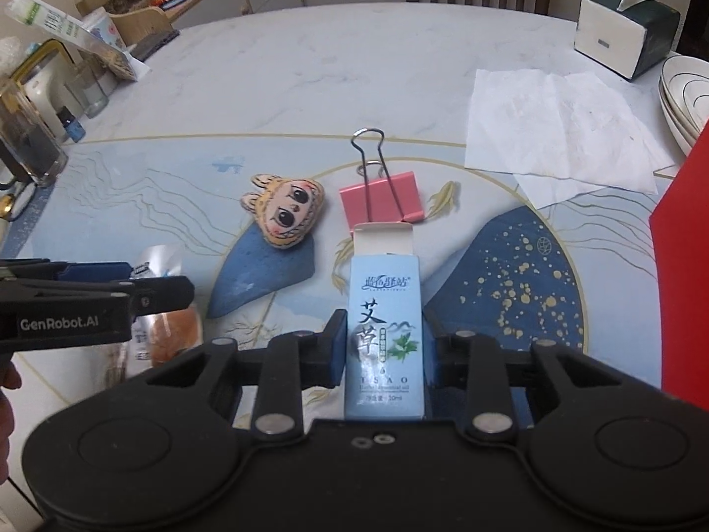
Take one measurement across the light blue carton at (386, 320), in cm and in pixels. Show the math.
True span ≈ 2.5 cm
Edges: (353, 320), (421, 320)
Span in pixels = 421 − 353 = 68 px
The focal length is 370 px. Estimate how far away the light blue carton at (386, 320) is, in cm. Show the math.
Distance = focal length × true span / span in pixels = 370 × 2.5 / 68 = 13.6 cm
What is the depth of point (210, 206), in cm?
28.8
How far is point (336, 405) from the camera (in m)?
0.188
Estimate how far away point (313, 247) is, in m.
0.252
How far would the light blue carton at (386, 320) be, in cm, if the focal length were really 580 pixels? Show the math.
Distance = focal length × true span / span in pixels = 580 × 2.5 / 68 = 21.3 cm
